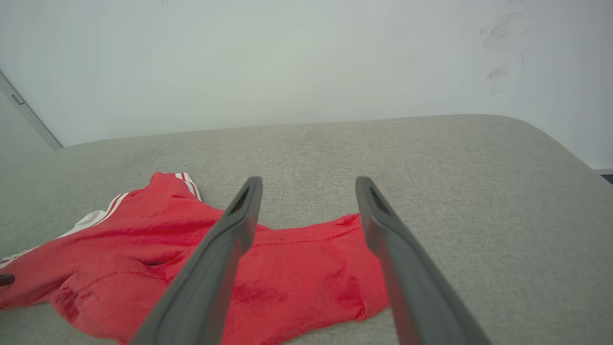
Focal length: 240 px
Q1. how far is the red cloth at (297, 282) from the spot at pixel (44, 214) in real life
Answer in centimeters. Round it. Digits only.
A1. 41

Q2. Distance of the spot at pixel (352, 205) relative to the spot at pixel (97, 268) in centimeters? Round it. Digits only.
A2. 24

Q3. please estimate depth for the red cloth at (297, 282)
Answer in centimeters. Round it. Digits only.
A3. 19

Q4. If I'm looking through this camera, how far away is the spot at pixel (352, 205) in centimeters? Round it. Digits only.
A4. 27

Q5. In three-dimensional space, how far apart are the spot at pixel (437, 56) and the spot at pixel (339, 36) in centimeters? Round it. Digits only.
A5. 23

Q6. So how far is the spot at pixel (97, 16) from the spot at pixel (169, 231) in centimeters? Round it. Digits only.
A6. 66

